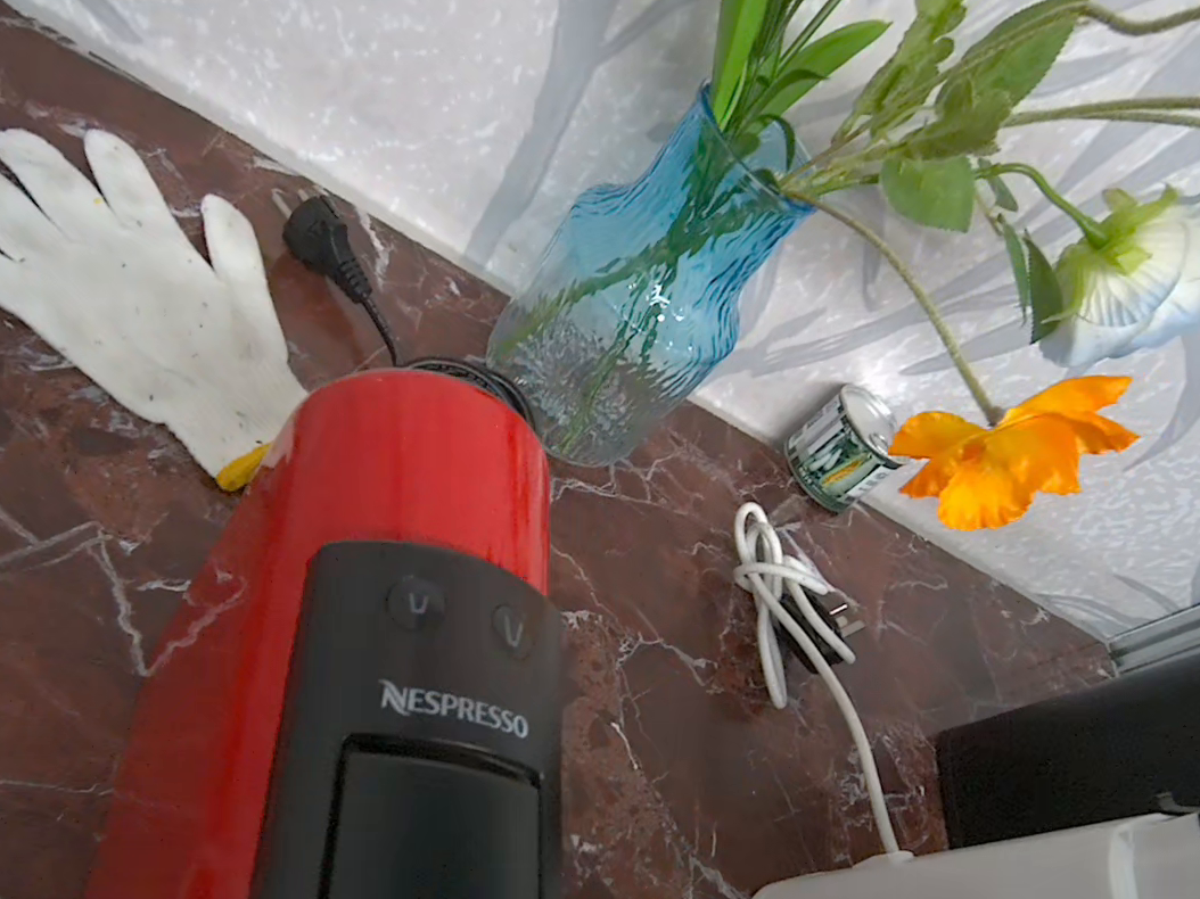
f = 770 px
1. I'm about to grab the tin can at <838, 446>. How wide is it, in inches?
About 3.7 in across.
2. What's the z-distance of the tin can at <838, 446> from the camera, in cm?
Maybe 60.5 cm.
